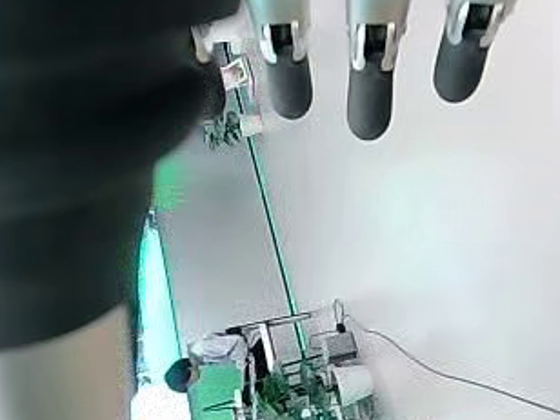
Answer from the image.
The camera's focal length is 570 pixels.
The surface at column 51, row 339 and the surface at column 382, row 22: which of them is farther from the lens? surface at column 382, row 22
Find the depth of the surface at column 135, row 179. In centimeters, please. 6.7
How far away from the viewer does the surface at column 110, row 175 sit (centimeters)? 6.4
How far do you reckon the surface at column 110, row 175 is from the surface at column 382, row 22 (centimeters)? 11.7
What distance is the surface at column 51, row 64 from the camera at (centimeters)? 5.5
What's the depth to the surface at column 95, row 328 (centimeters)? 7.3
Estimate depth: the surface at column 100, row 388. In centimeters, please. 7.8
